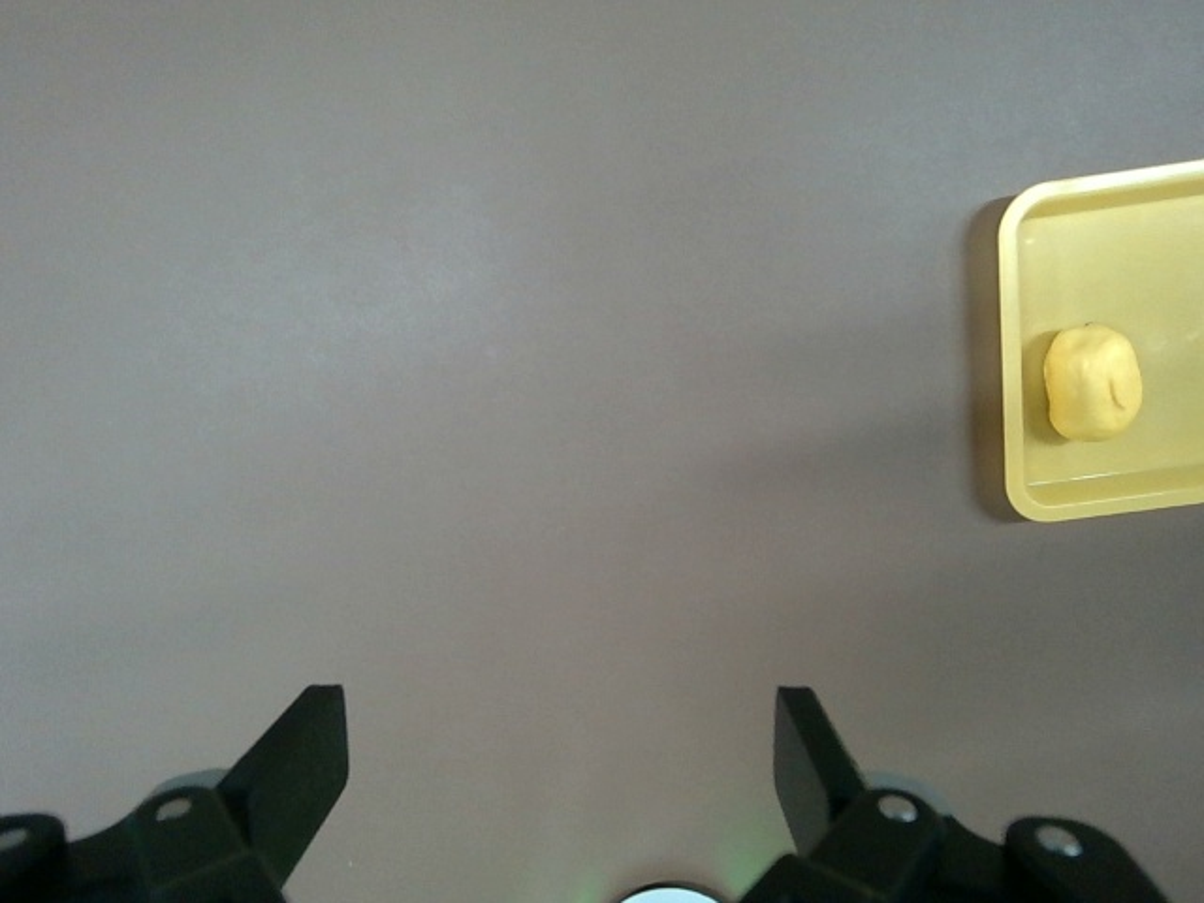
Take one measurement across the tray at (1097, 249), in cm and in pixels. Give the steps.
Physical size ≈ 26.3 cm
Edges: (1101, 175), (1101, 514)
Size in the image = 514 - 175 = 339 px
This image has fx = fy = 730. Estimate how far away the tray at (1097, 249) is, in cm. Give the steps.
Depth = focal length * physical size / size in the image = 730 * 26.3 / 339 = 56.6 cm
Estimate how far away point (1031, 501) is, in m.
0.59
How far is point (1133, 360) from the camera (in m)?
0.54
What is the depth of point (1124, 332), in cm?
57.8
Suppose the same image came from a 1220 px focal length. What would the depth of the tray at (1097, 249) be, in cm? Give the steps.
Depth = focal length * physical size / size in the image = 1220 * 26.3 / 339 = 94.6 cm
